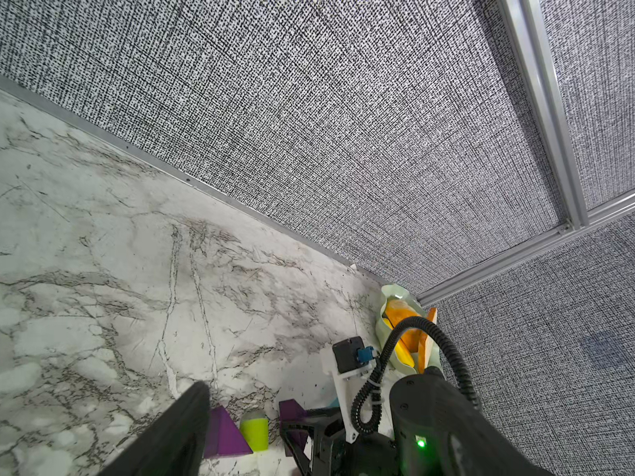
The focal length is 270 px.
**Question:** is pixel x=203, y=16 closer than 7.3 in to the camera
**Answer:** no

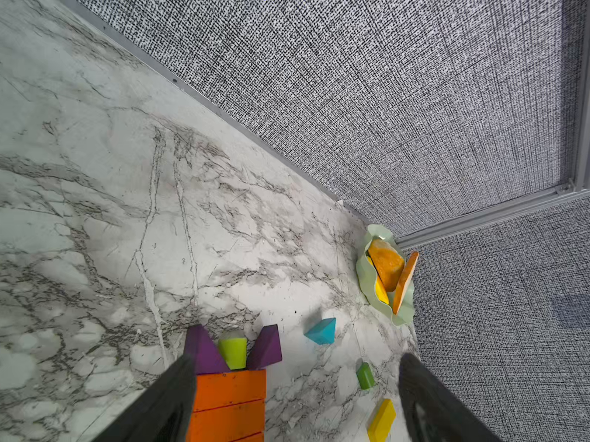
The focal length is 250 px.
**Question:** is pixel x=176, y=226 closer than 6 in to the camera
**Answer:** no

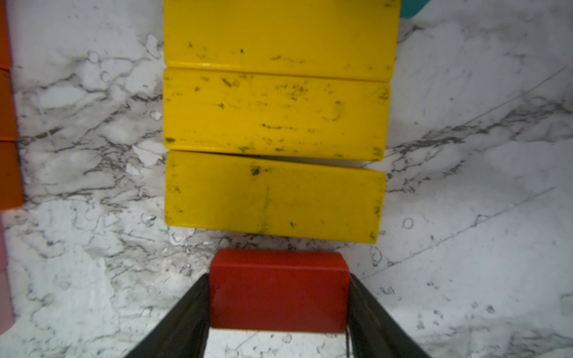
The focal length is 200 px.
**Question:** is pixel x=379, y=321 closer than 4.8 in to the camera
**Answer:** yes

